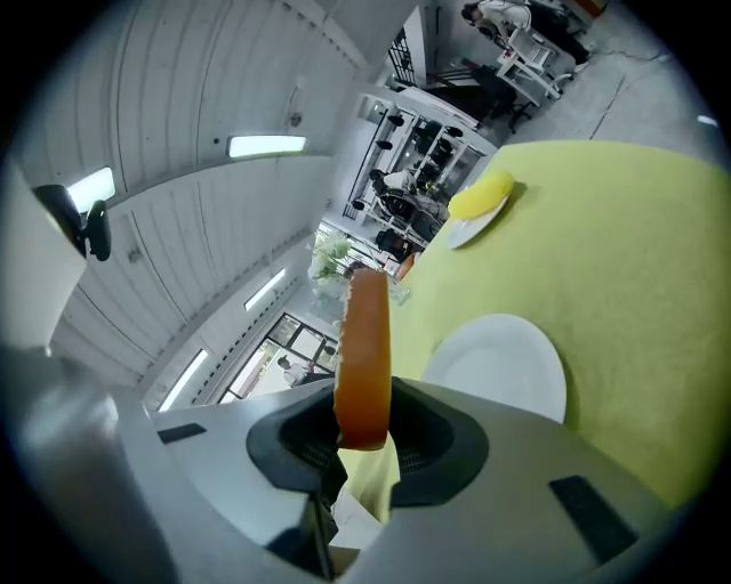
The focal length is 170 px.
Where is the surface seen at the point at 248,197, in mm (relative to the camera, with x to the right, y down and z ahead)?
(-1634, -1304, 1857)

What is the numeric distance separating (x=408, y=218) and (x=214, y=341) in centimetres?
388.2

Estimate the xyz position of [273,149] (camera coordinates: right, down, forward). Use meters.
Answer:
(-1.055, -1.590, 1.410)

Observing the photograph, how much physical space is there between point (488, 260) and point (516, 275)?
64 mm

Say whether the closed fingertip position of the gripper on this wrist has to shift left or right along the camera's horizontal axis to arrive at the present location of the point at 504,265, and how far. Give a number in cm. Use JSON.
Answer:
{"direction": "right", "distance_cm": 16.2}

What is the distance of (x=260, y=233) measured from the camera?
2531 millimetres

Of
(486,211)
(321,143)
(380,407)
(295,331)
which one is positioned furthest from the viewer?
(295,331)

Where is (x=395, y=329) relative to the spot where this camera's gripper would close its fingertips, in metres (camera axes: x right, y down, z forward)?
(0.074, 0.036, 0.321)

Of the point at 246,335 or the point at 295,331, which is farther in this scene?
the point at 295,331

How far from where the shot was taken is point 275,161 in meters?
1.763

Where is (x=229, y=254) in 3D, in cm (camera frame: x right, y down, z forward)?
(-206.2, -57.9, 207.8)

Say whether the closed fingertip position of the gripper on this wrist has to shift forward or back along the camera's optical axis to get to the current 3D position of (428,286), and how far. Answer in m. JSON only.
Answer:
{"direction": "forward", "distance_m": 0.254}

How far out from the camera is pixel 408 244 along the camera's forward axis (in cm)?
329.4

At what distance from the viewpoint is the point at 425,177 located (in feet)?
7.648

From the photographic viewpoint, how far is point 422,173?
231.5 cm

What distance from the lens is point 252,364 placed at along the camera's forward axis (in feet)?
11.696

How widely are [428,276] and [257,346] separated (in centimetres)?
465.6

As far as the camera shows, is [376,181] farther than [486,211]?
Yes

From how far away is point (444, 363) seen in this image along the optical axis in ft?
0.574

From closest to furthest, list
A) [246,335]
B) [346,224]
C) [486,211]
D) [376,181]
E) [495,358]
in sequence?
[495,358], [486,211], [376,181], [246,335], [346,224]

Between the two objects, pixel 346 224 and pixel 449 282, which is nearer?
pixel 449 282

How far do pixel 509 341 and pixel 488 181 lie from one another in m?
0.222

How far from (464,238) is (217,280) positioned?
119.36 inches

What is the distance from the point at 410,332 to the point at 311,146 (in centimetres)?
344.5

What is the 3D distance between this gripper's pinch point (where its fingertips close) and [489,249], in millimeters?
232

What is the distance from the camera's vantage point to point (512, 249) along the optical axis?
0.532 feet

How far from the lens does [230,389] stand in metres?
2.987
